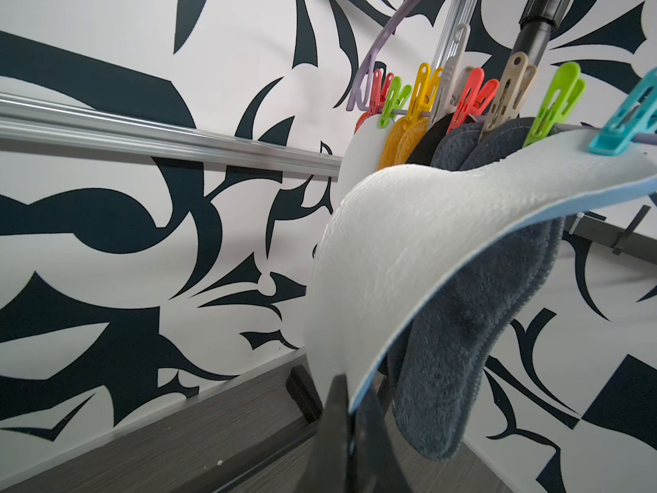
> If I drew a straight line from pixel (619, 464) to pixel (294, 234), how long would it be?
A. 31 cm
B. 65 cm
B. 65 cm
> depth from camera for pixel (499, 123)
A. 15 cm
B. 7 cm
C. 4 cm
A. 15 cm
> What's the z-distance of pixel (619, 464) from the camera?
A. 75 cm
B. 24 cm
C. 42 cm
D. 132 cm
C. 42 cm
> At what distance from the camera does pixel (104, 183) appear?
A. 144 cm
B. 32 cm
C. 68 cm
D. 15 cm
B. 32 cm
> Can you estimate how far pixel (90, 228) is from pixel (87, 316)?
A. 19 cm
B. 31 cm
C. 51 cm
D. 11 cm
D. 11 cm
